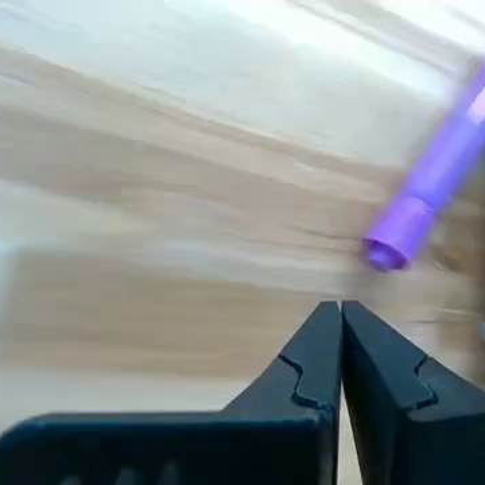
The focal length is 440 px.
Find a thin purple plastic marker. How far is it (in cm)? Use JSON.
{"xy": [396, 236], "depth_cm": 15.8}
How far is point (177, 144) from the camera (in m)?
0.136
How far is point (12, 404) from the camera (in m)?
0.112
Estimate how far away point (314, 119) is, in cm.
15.9
